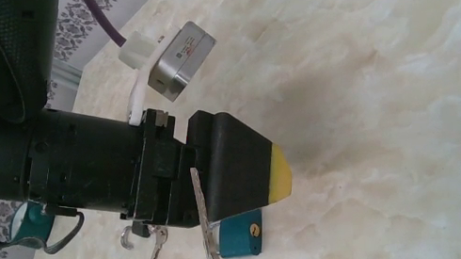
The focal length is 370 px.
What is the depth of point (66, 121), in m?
0.197
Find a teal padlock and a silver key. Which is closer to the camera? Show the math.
Teal padlock: at (240, 231), depth ≈ 28.5 cm
Silver key: at (163, 233), depth ≈ 39.2 cm
Depths: 28.5 < 39.2
Closer: teal padlock
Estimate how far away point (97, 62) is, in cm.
83.4
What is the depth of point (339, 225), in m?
0.238
